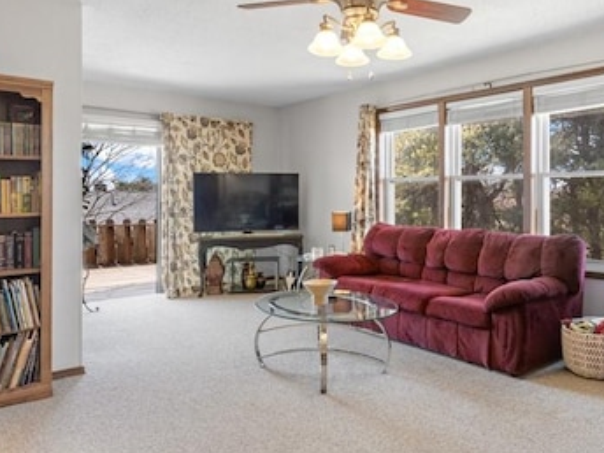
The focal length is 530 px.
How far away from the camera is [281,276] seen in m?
7.20

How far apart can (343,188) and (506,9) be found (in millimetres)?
3518

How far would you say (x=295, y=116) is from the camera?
752cm

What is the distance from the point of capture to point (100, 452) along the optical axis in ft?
9.16

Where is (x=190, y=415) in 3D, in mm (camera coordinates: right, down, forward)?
(-580, 1030, 3156)

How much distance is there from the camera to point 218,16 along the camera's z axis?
401cm

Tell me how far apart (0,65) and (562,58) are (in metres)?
4.02

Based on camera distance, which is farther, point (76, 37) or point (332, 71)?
point (332, 71)

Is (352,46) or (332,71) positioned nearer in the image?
(352,46)

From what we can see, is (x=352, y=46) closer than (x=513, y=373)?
Yes

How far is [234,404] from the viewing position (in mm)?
3262

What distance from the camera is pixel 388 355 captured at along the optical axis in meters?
3.85

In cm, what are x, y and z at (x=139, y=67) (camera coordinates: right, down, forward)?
(-157, -160, 568)

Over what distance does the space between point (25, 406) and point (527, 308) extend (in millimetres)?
3117

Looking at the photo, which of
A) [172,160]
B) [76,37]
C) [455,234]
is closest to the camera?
[76,37]

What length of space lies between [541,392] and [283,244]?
175 inches

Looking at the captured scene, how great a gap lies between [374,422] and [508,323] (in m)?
1.19

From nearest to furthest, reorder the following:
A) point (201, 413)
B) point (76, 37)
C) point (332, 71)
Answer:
point (201, 413) → point (76, 37) → point (332, 71)

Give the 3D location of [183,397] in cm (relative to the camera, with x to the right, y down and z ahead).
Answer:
(-67, 102, 343)

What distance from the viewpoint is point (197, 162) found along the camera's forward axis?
7162mm

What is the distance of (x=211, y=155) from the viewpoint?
286 inches

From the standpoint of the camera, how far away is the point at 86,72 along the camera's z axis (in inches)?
238

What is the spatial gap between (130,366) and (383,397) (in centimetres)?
191
